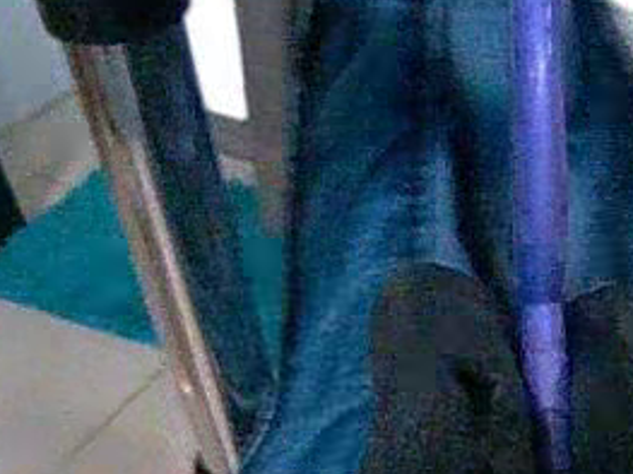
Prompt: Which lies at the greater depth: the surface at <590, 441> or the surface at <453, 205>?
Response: surface at <453, 205>

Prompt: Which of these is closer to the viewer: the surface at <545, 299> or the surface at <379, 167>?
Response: surface at <545, 299>

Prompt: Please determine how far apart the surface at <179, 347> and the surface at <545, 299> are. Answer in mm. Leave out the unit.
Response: 142

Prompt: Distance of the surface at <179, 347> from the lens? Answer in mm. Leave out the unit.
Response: 217

